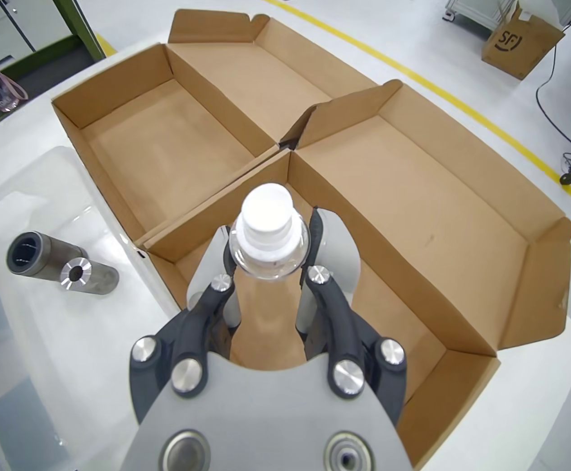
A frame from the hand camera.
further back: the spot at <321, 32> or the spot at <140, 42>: the spot at <321, 32>
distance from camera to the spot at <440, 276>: 23.3 cm
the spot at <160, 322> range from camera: 26.5 cm
